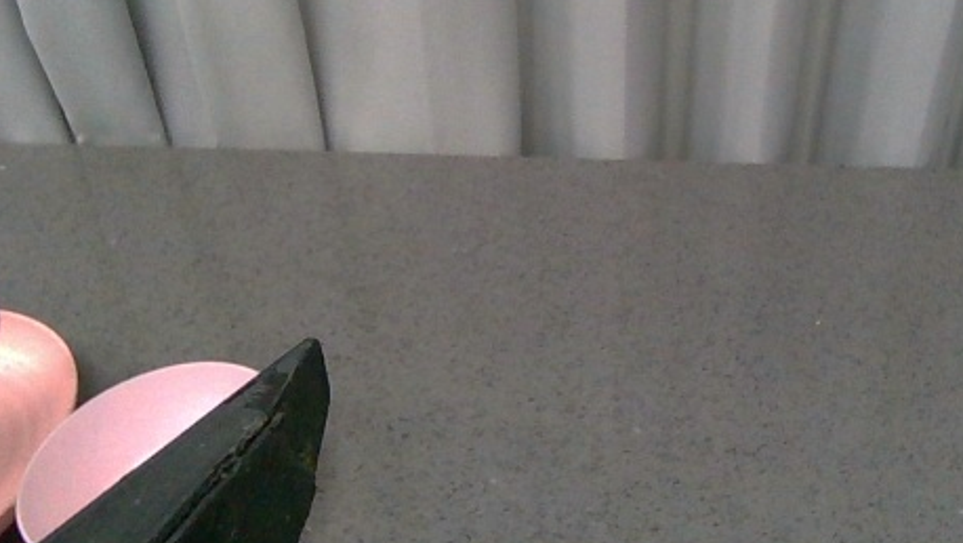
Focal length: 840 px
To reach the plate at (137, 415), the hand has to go left.
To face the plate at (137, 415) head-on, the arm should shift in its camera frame down.
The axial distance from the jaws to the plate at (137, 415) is 9.3 in.
